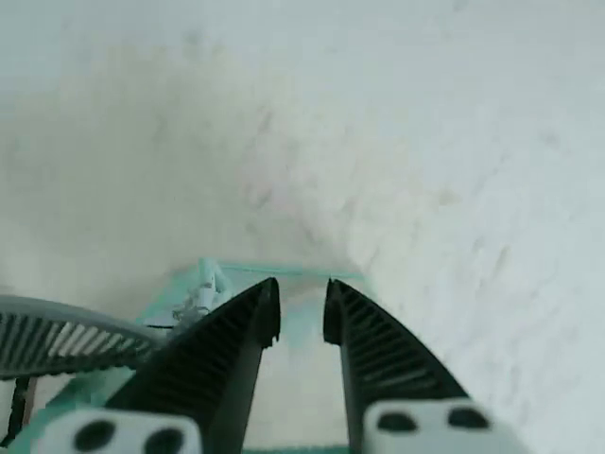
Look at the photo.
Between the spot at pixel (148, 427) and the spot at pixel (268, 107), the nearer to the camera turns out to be the spot at pixel (148, 427).
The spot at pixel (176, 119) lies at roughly 32.2 cm from the camera.
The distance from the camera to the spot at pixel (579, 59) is 35.2 cm.
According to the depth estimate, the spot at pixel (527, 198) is 33.1 cm from the camera.
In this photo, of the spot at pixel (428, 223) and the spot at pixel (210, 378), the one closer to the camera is the spot at pixel (210, 378).
